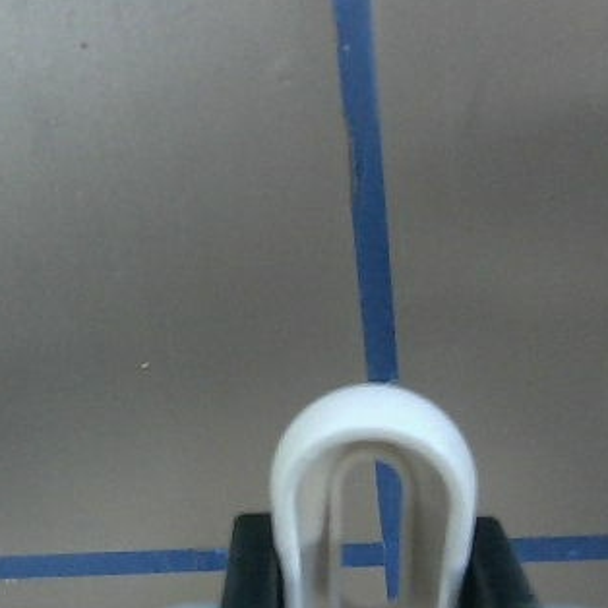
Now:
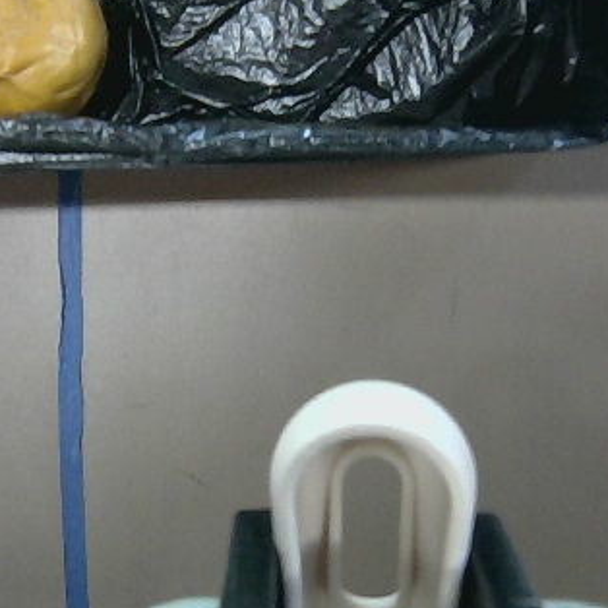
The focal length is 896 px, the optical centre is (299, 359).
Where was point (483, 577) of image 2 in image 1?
on the gripper
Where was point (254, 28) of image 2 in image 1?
out of view
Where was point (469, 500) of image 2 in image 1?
moved
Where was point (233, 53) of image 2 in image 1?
out of view
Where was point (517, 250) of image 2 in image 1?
out of view
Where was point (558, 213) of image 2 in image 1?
out of view
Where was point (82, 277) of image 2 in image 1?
out of view
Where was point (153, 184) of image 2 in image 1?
out of view
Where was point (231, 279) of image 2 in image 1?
out of view
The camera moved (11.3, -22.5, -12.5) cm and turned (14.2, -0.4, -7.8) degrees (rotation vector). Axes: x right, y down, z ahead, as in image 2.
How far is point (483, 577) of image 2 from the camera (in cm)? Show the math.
Same point in image 1: it moves with the camera, so can't triangulate
Depth: about 12.9 cm
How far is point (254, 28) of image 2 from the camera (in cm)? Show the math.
Same point in image 1: out of view, so can't triangulate
Depth: about 33.7 cm
